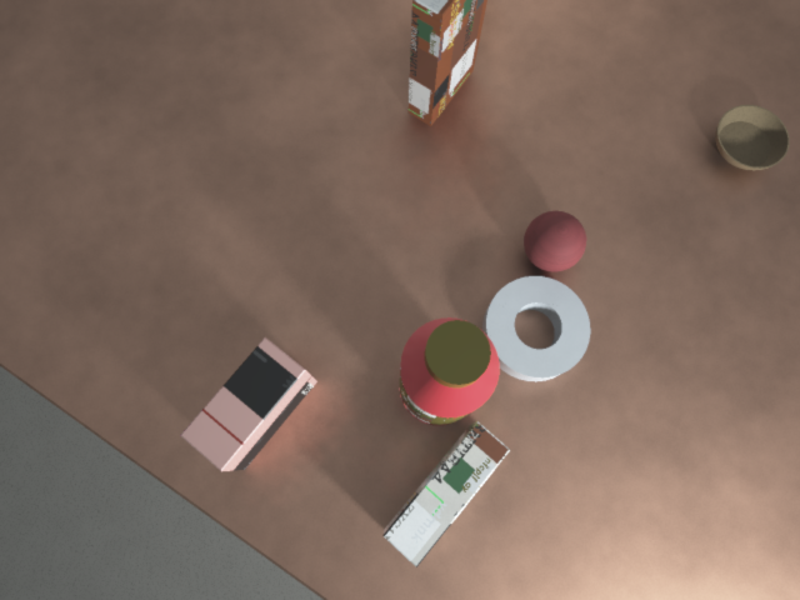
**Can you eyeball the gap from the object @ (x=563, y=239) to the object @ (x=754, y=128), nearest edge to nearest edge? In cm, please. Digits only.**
13.1

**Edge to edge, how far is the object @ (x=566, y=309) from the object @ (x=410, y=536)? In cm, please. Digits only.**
4.3

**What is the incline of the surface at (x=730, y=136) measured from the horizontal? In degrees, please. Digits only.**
0

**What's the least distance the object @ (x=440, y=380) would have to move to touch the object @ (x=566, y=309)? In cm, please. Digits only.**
1.6

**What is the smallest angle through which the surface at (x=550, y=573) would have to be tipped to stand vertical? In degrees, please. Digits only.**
90

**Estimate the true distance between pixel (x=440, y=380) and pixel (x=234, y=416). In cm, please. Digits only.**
13.8

